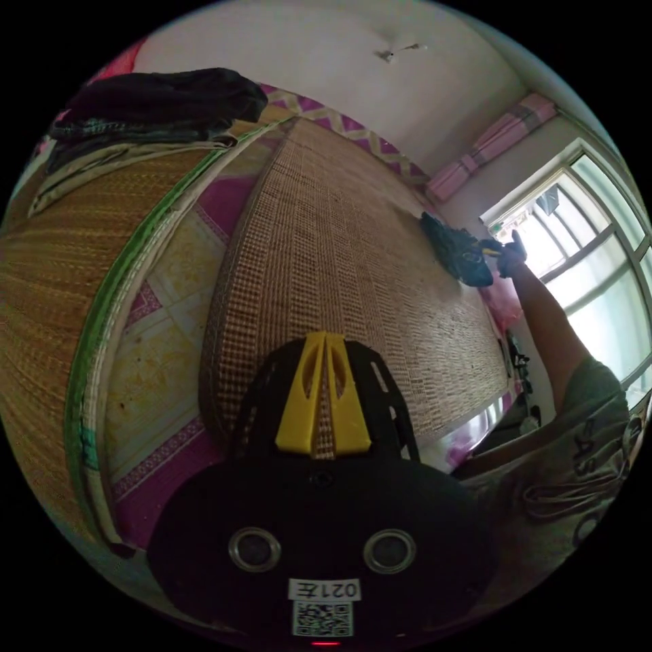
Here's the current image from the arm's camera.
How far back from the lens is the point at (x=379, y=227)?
19.4 in
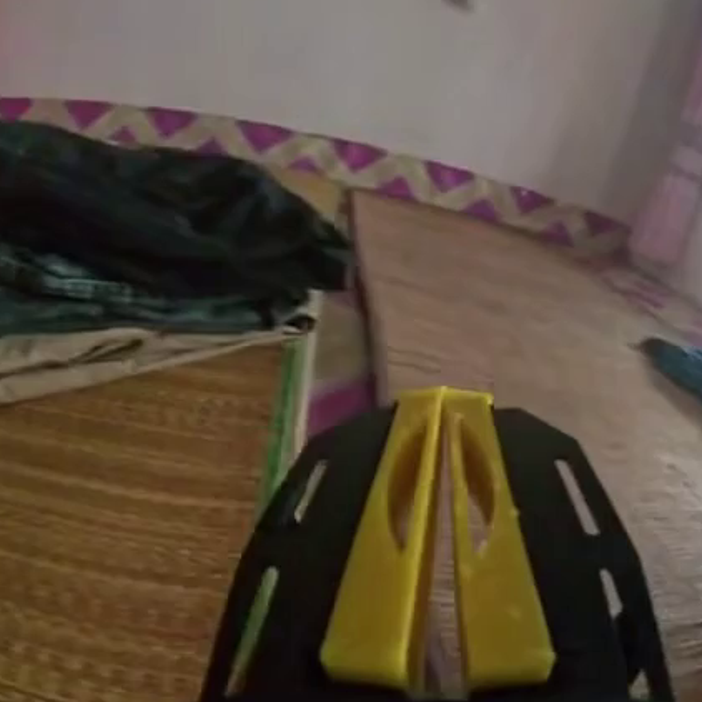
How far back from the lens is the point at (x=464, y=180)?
98.8 in
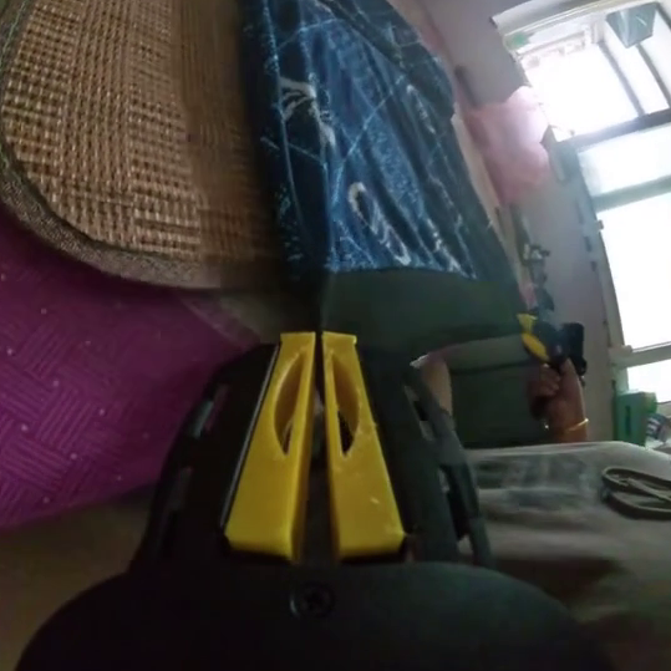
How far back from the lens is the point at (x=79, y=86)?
5.2 in
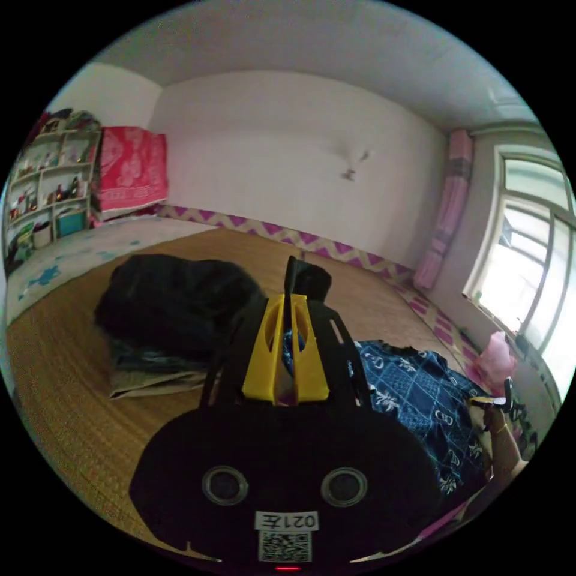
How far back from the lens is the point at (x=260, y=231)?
88.7 in
